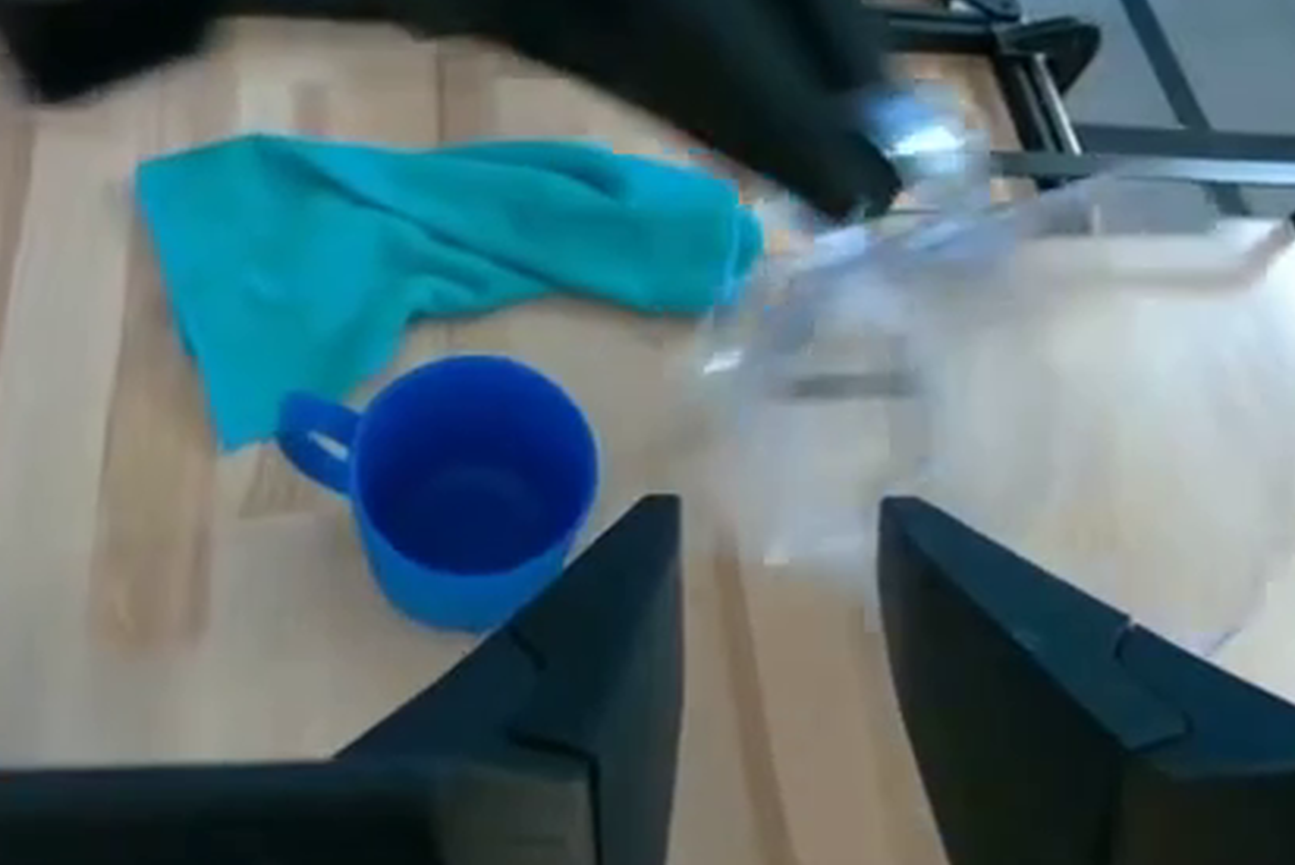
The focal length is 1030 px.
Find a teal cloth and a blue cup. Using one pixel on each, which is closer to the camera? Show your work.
Teal cloth: at (325, 240), depth ~ 47.0 cm
Blue cup: at (466, 463), depth ~ 42.5 cm
Comparison: 42.5 < 47.0
Closer to the camera: blue cup
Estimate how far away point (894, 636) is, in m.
0.10
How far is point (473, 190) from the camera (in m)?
0.49
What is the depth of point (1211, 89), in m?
2.12
